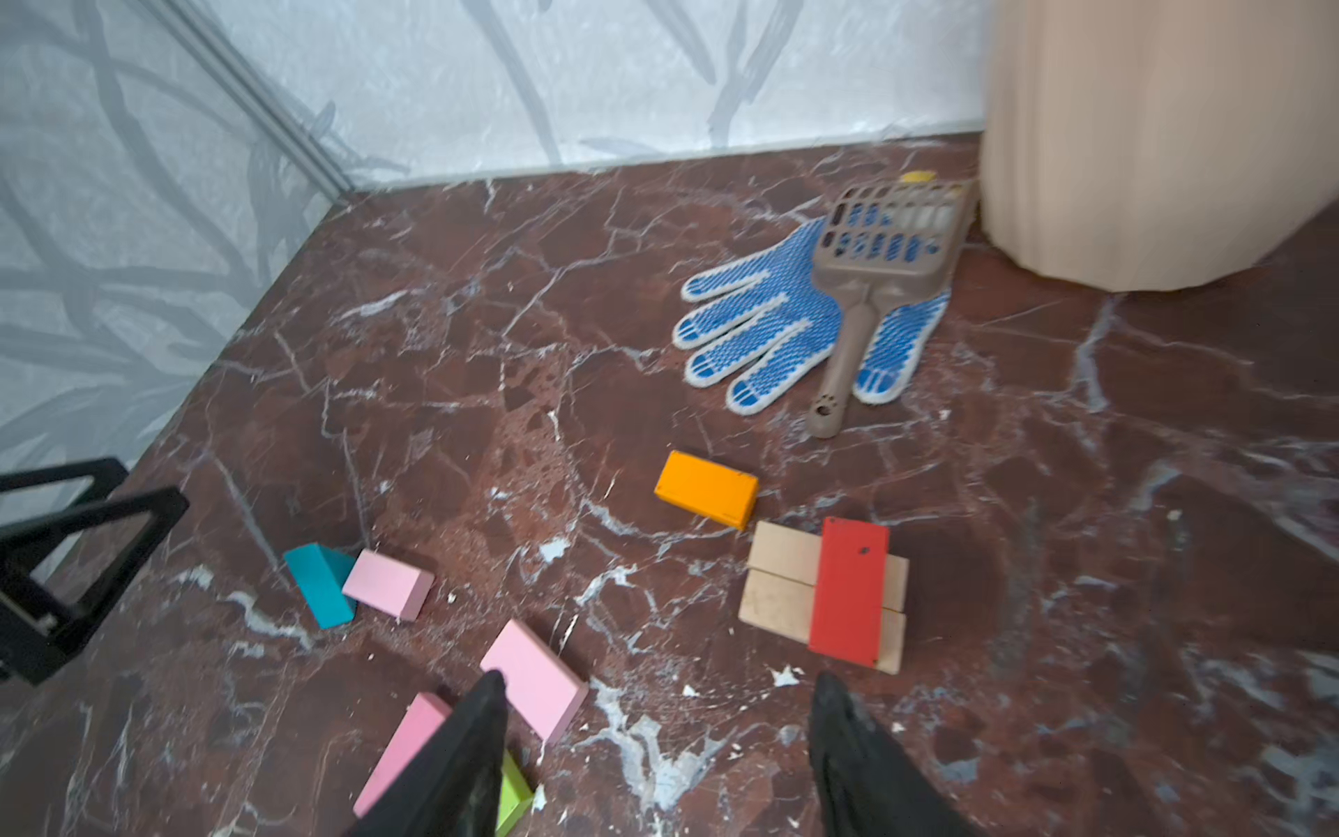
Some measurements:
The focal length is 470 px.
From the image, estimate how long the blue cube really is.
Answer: 2.3 inches
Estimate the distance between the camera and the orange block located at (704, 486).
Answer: 11.2 inches
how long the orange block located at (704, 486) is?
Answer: 2.3 inches
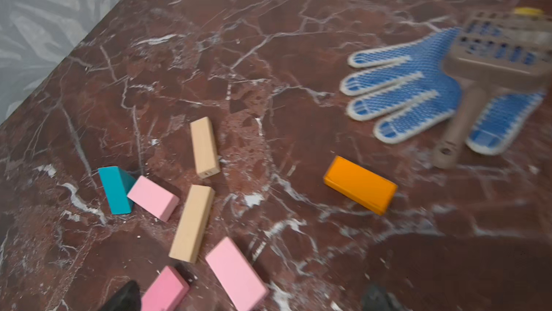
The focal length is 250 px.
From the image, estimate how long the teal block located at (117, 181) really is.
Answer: 2.3 inches
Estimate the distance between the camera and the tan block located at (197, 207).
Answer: 10.7 inches
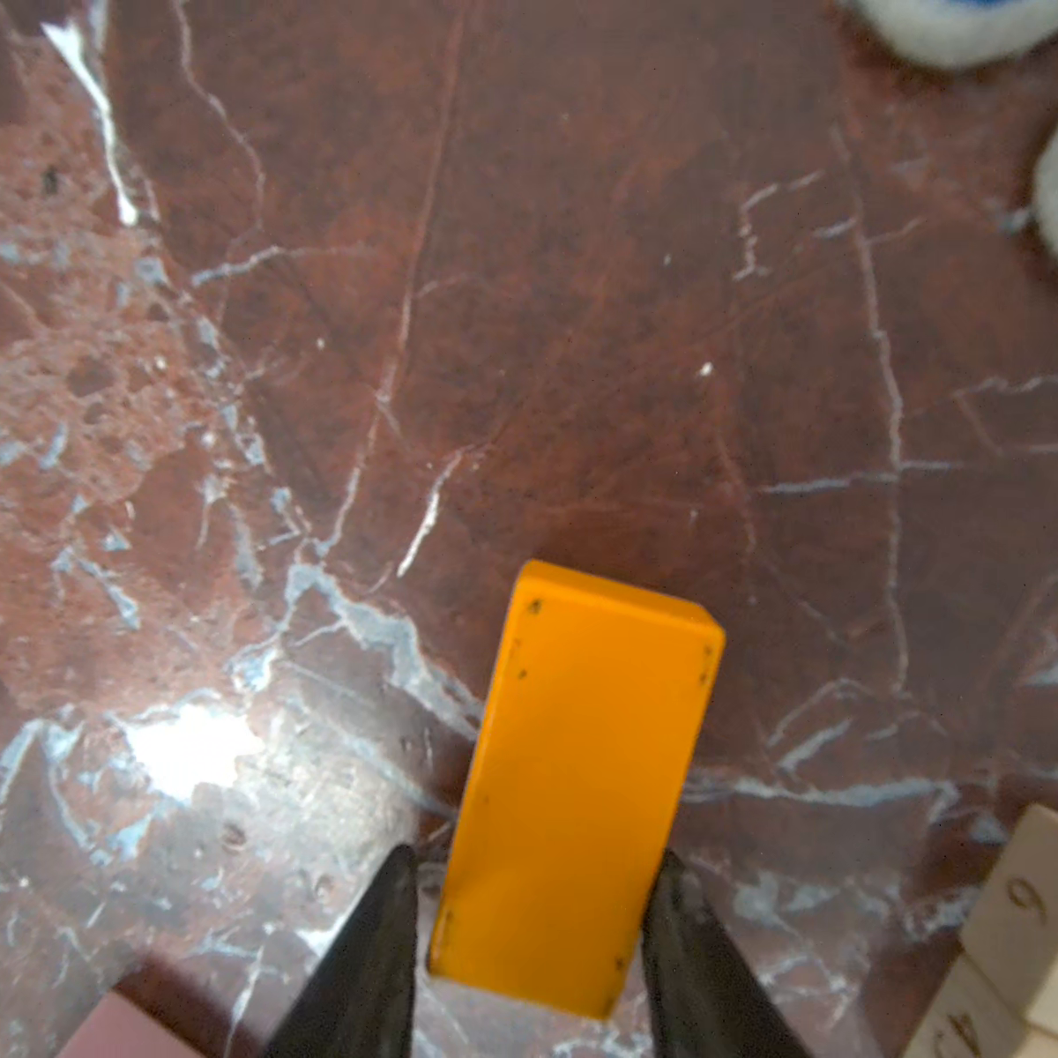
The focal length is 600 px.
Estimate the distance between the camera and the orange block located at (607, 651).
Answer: 3.2 inches
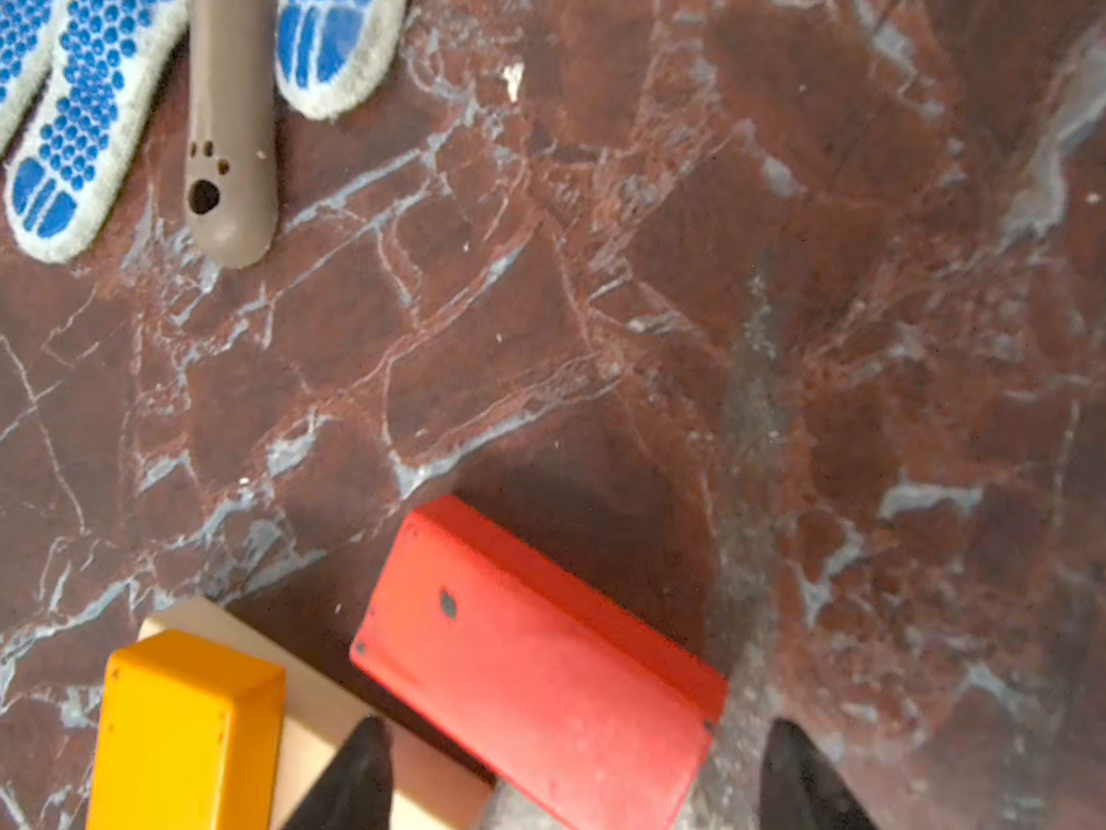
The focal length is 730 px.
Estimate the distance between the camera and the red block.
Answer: 4.6 inches
